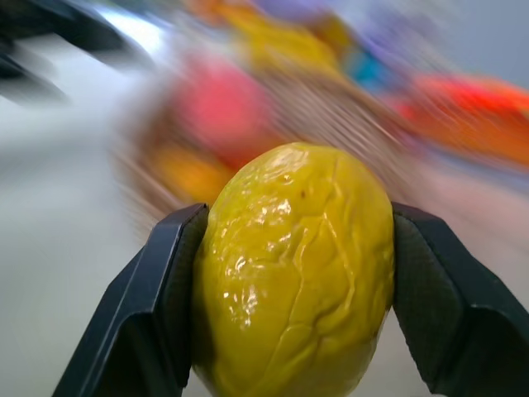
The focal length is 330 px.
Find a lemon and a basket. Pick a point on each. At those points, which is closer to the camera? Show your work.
Lemon: at (293, 272), depth ≈ 6.7 cm
Basket: at (320, 109), depth ≈ 26.5 cm
Comparison: 6.7 < 26.5
Answer: lemon
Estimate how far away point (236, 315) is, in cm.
6.5
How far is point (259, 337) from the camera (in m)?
0.06
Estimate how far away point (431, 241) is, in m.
0.07
